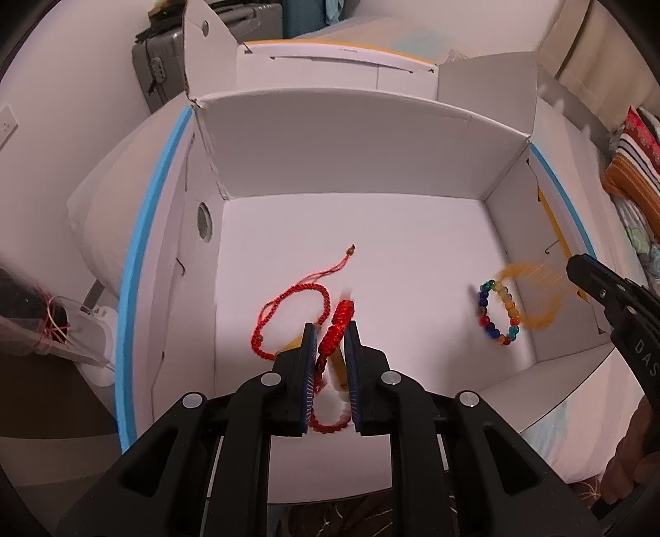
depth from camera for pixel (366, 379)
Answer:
I'd say 7.8 cm.
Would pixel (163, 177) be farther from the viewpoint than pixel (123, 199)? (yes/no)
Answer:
no
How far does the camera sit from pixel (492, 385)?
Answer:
Looks like 19.3 cm.
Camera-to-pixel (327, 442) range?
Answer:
16.7 cm or so.
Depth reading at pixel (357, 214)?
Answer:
The camera is 25.4 cm from pixel (357, 214).
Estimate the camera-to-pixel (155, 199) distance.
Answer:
Roughly 10.7 cm from the viewpoint.
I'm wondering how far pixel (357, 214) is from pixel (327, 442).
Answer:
The distance is about 21.4 cm.
